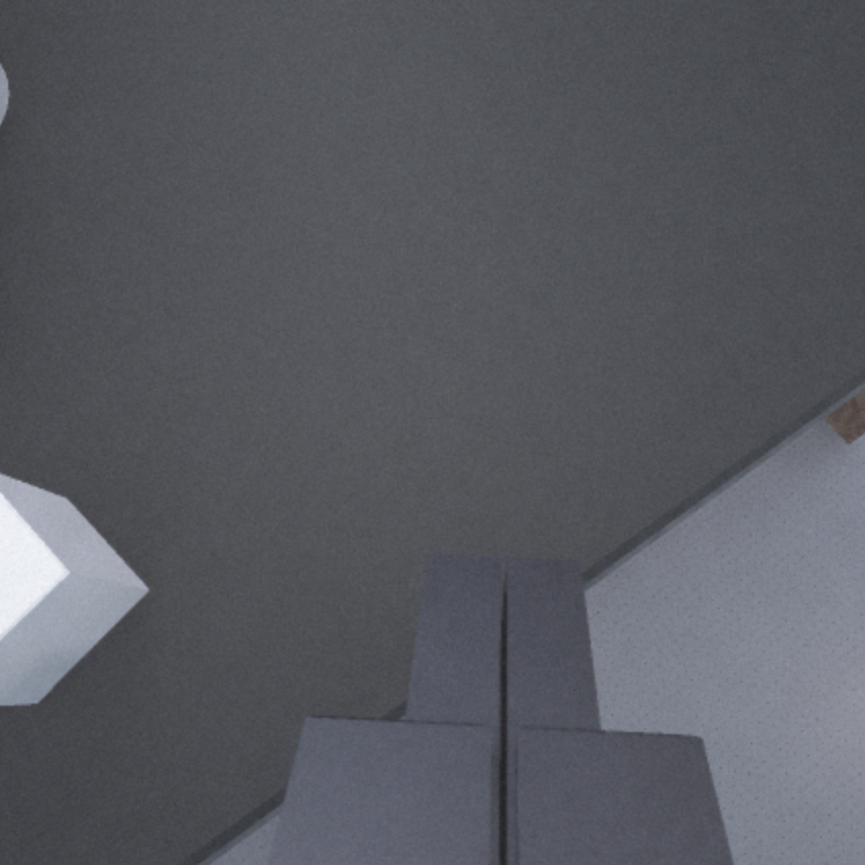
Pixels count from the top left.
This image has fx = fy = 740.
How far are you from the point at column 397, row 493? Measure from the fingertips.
45 mm
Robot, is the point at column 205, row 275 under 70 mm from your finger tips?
No
